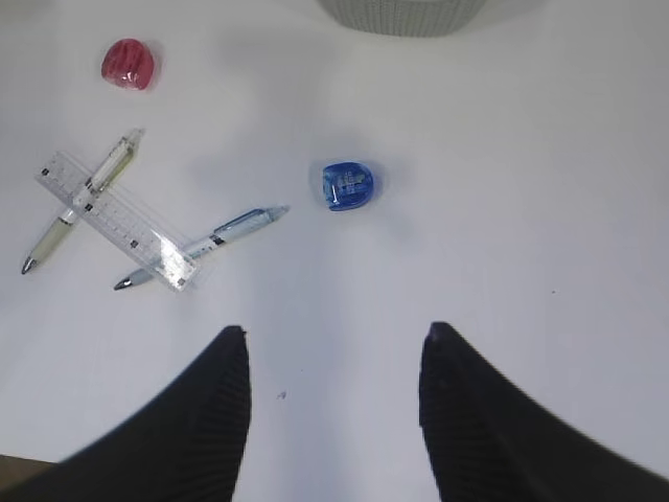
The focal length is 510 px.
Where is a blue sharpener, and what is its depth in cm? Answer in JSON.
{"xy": [347, 185], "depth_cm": 40.3}
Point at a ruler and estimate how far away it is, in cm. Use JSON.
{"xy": [116, 220], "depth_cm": 42.8}
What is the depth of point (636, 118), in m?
0.41
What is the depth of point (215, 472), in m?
0.09
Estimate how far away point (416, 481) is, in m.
0.39
